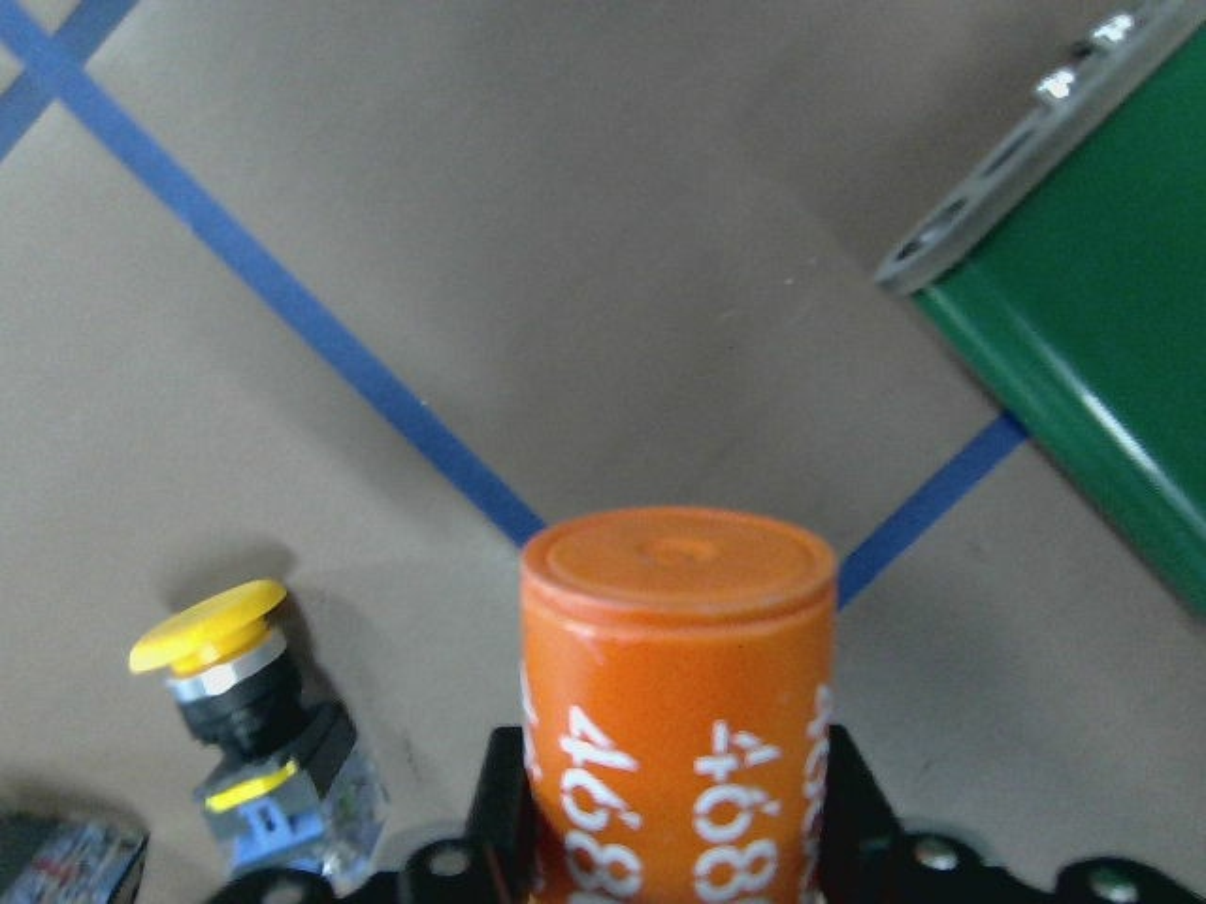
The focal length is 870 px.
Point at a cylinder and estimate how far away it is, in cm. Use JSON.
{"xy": [681, 622], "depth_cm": 11.5}
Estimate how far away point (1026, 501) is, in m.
0.234
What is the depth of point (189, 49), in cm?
21.5
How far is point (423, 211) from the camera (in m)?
0.223
